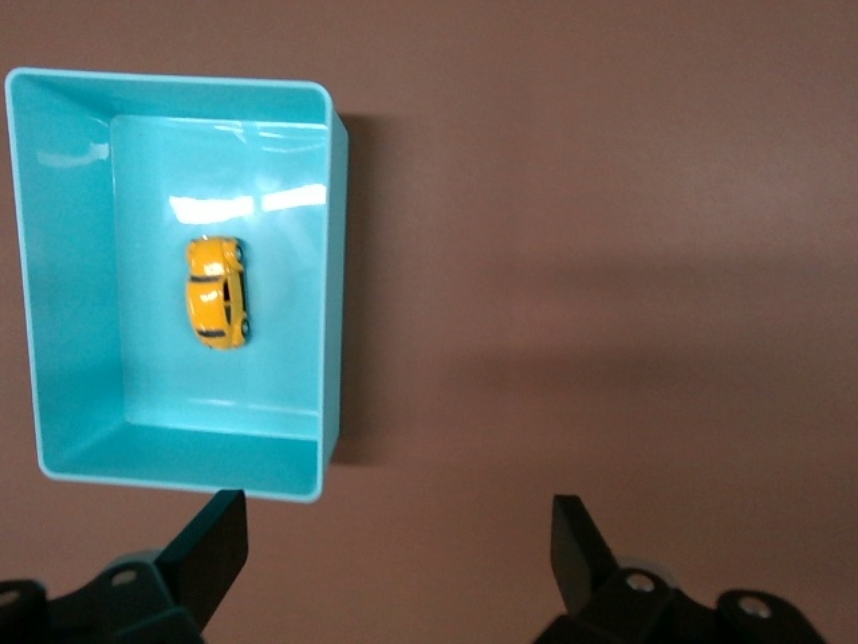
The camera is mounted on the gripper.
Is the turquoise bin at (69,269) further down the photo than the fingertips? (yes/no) no
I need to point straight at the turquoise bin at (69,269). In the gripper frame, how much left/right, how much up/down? left: 29.7 centimeters / up: 8.8 centimeters
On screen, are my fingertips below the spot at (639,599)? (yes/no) no
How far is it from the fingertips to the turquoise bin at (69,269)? about 41.6 centimeters
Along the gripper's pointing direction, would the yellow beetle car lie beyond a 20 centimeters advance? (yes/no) yes
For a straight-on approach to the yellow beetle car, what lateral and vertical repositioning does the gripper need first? left: 18.4 centimeters / up: 6.7 centimeters
